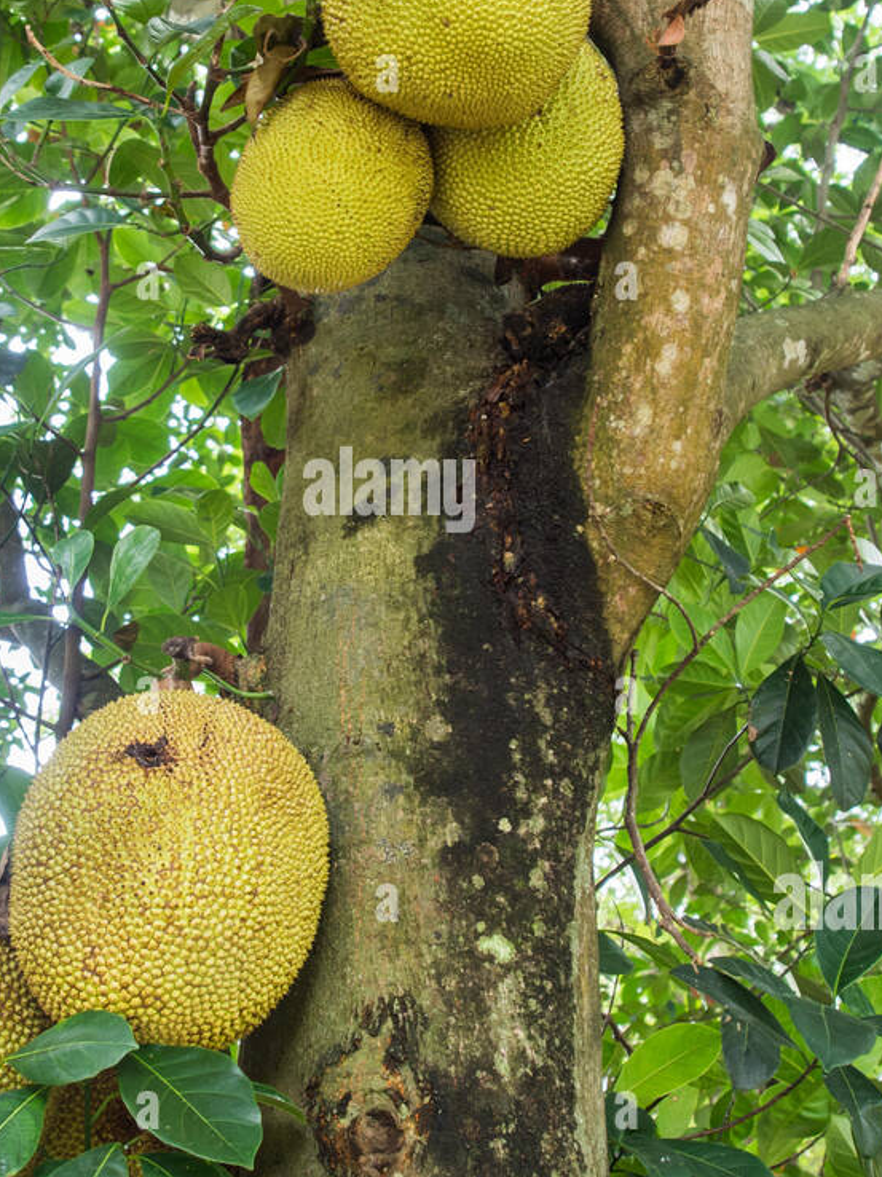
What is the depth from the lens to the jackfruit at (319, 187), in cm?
143.8
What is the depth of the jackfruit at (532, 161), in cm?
145.1
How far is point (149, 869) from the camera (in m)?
1.098
